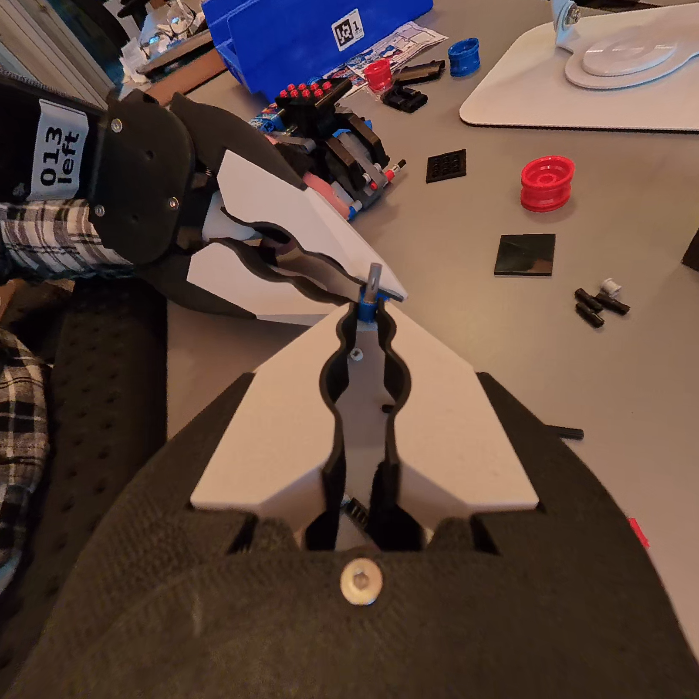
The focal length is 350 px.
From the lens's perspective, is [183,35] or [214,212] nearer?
[214,212]

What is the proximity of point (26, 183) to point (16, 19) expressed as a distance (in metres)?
5.50

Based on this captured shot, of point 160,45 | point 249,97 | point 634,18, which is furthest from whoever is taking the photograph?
point 160,45

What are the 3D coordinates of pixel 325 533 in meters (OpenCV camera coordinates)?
(-0.011, 0.089, 0.175)

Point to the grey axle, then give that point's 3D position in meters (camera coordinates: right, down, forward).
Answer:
[374,280], at (0.011, -0.029, 0.145)

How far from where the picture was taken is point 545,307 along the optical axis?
0.19 metres

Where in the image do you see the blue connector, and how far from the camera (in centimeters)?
(367,313), 14.4 centimeters

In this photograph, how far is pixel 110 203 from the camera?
17.4 centimetres

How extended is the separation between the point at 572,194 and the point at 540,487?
0.23 meters

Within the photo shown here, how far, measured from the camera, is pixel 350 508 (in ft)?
0.57

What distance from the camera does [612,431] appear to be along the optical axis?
0.493 feet

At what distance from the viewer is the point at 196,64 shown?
64.8cm

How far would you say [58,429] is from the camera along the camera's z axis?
26.1cm

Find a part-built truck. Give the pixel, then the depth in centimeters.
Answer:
(337, 147), 24.8 centimeters

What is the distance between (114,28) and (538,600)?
9.015 feet

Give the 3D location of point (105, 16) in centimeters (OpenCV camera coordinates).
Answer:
(-124.0, -170.7, 180.6)

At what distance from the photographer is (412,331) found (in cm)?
11.1

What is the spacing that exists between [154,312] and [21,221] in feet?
0.43

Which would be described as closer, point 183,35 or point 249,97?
point 249,97

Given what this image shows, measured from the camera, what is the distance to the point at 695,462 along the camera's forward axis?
13.5 centimetres
